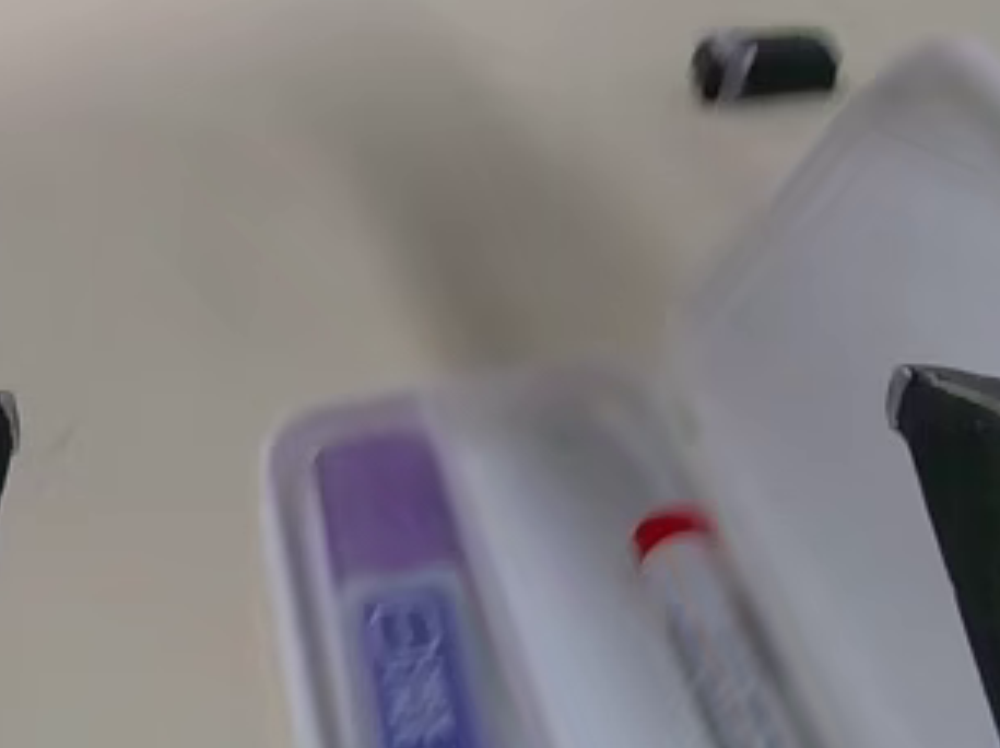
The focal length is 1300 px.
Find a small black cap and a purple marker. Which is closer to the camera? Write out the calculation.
Small black cap: at (765, 63), depth ≈ 35.6 cm
Purple marker: at (421, 733), depth ≈ 23.0 cm
Comparison: 23.0 < 35.6
Closer to the camera: purple marker
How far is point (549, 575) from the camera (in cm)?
25.3
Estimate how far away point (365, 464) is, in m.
0.27
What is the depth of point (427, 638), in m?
0.24
